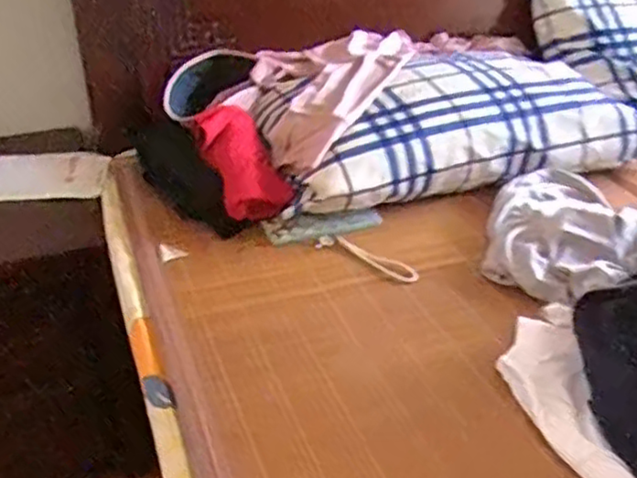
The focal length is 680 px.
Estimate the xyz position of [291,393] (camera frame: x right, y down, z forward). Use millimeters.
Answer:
(-27, 154, 679)

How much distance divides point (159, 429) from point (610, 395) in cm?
42.1

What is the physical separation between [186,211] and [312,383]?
0.37 m

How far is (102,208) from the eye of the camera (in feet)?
3.30

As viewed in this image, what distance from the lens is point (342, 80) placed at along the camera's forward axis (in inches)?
40.41

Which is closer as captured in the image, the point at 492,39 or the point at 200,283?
the point at 200,283

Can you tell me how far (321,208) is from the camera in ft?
3.00

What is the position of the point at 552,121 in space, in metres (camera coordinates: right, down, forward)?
(0.338, -0.171, 1.008)

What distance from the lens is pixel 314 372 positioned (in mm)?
708

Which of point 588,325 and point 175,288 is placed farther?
point 175,288

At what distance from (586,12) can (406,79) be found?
1.358 ft

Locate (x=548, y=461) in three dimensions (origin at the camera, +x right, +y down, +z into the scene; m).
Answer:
(0.204, 0.198, 0.613)

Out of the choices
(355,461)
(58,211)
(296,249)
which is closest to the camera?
(355,461)

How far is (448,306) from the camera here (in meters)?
0.81

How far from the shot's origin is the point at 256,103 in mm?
1081

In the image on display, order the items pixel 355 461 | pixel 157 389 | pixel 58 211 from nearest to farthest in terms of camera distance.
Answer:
pixel 355 461
pixel 157 389
pixel 58 211

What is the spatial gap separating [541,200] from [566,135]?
0.433ft

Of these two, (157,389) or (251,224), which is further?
(251,224)

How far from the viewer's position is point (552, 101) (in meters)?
1.02

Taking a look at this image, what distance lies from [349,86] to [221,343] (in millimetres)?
457

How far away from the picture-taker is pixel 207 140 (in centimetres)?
93.8

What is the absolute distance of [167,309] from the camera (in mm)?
778

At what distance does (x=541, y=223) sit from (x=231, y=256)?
400 millimetres
